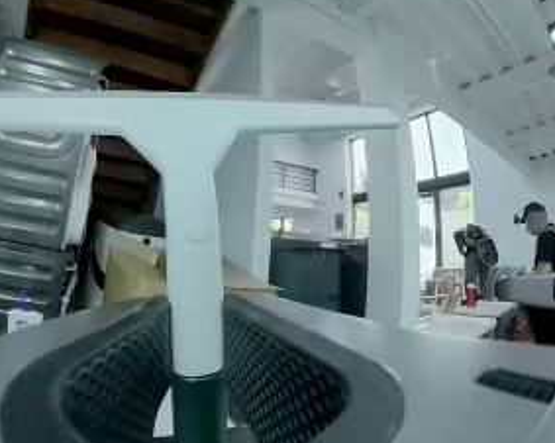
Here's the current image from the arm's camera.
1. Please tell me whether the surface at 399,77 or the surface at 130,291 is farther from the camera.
The surface at 399,77.
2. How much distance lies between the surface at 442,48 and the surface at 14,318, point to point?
About 3.29 meters.
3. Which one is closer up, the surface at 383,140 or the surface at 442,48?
That would be the surface at 383,140.
